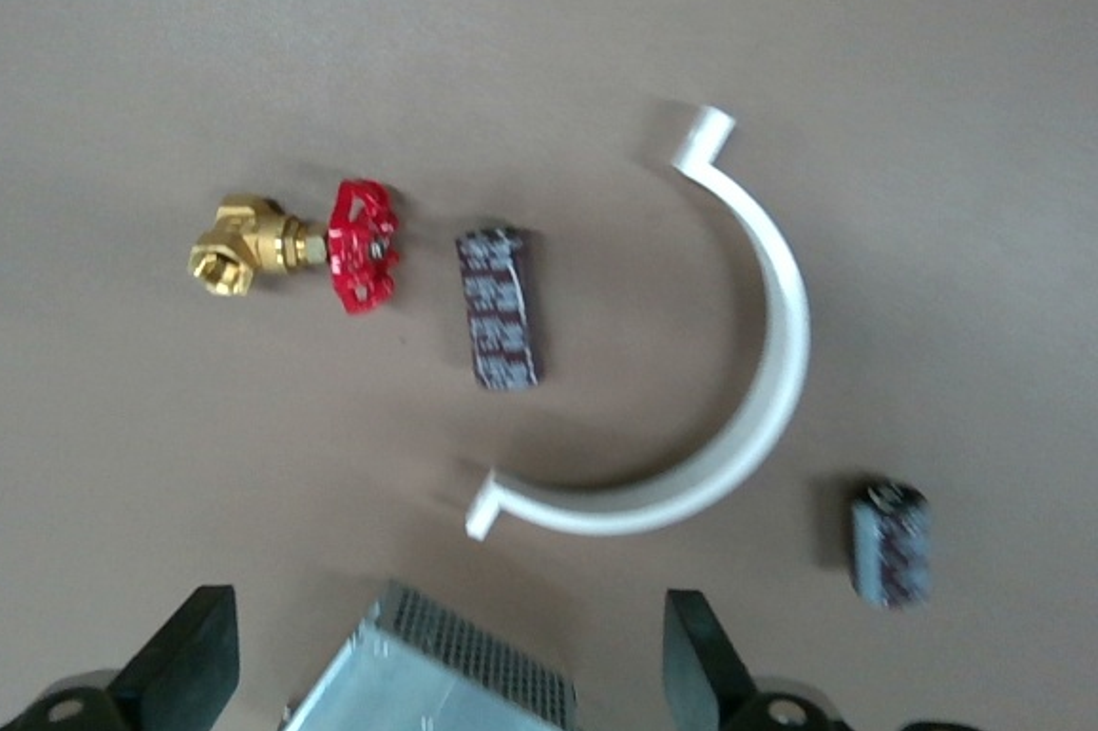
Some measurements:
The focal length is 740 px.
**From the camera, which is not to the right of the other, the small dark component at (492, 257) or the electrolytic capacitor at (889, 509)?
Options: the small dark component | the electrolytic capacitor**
the small dark component

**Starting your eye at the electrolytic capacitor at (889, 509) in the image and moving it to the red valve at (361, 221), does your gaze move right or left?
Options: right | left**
left

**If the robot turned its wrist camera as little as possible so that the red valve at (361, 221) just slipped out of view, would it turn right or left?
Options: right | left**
right

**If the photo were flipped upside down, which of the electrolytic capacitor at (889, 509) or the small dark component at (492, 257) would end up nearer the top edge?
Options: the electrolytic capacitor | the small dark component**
the electrolytic capacitor

